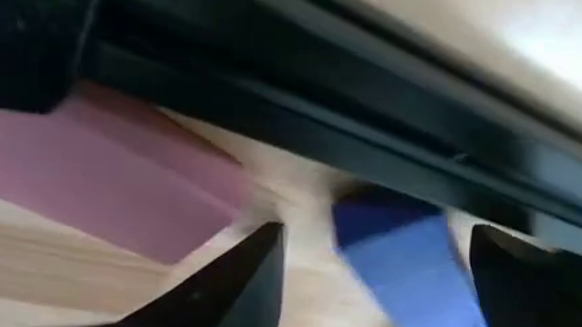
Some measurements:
Knock the pink block at (100, 166) into the blue block at (395, 238): which way does the blue block at (395, 238) go on camera, left or right?
right
From the camera, which is not to the left of the other, the pink block at (100, 166) or the blue block at (395, 238)?
the blue block
